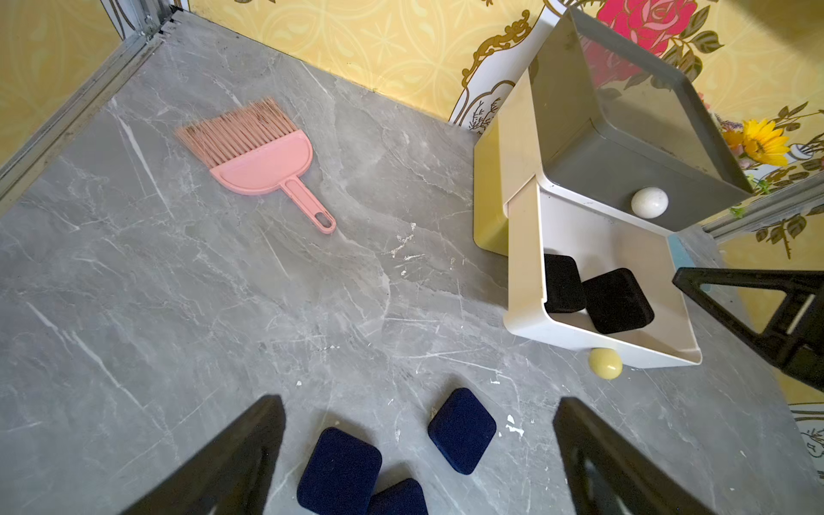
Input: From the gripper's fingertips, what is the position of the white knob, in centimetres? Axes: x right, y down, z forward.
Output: [23.5, -9.4, 19.2]
